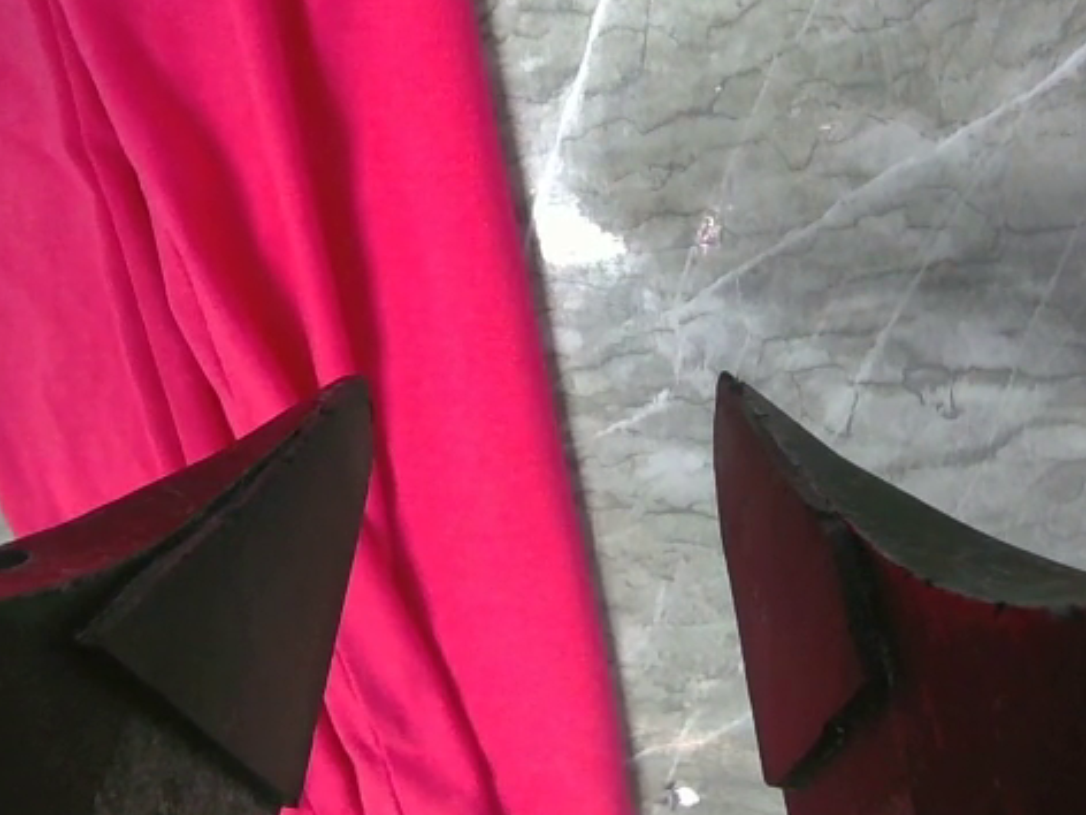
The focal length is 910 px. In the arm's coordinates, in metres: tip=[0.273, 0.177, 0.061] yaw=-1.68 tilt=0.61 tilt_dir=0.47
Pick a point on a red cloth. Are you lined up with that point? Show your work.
Red cloth: pixel (150, 79)
Where the gripper would land if lowered straight down: (633, 294)
Gap right in the picture ~ -0.109 m
Gap up in the picture ~ 0.042 m
Picture right, in the arm's axes = (cos(yaw), sin(yaw)) = (cos(-1.68), sin(-1.68)) = (-0.109, -0.994)
Picture up, in the arm's axes = (-sin(yaw), cos(yaw)) = (0.994, -0.109)
Move = gap right * picture right + gap up * picture up = -0.109 * (-0.109, -0.994) + 0.042 * (0.994, -0.109) = (0.054, 0.104) m
New position = tip + move = (0.273, 0.177) + (0.054, 0.104) = (0.327, 0.281) m
Length of the move = sqrt(0.054**2 + 0.104**2) = 0.117 m
Lined up (within 0.02 m)? 0.117 >= 0.02, so no
